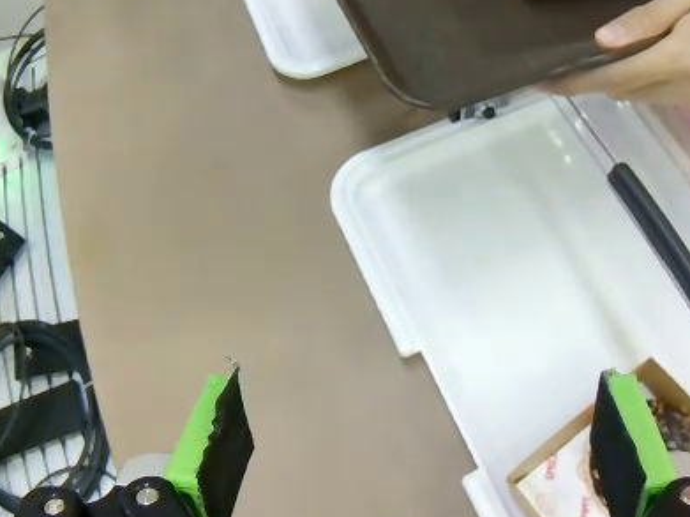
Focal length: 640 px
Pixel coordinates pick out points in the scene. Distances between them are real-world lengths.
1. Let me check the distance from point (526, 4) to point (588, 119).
22.6 cm
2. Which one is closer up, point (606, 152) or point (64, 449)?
Point (606, 152)
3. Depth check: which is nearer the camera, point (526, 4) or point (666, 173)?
Point (526, 4)
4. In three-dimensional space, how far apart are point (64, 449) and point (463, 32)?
59.0 cm
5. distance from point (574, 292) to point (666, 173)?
14.7 cm
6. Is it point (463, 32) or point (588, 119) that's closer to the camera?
Point (463, 32)
